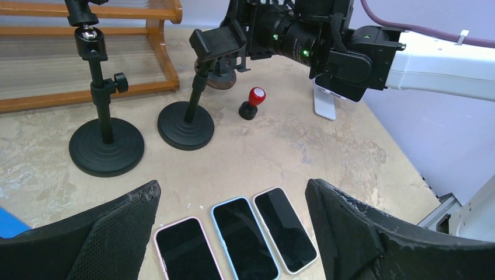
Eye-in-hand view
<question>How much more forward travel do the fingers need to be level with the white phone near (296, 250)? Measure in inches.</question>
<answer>3.0 inches</answer>
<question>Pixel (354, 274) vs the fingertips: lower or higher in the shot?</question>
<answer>Lower</answer>
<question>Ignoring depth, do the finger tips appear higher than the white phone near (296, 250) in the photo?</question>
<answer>Yes</answer>
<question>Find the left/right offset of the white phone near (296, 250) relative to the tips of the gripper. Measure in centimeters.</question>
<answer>Right by 8.8 centimeters</answer>
